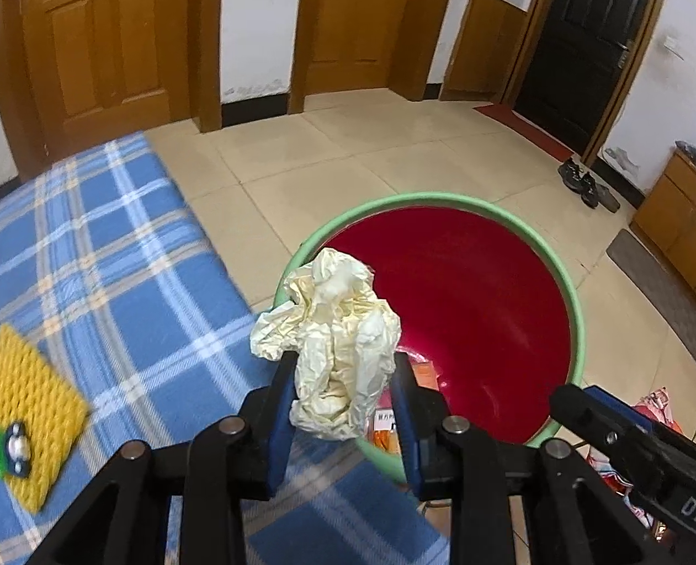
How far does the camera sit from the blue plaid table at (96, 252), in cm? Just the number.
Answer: 18.5
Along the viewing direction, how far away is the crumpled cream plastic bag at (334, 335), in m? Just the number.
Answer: 0.110
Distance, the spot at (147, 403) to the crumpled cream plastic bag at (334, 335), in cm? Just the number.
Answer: 10.6
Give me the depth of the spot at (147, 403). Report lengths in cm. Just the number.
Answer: 13.8
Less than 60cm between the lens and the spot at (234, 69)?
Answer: No.
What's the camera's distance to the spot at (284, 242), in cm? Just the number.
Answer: 99.6
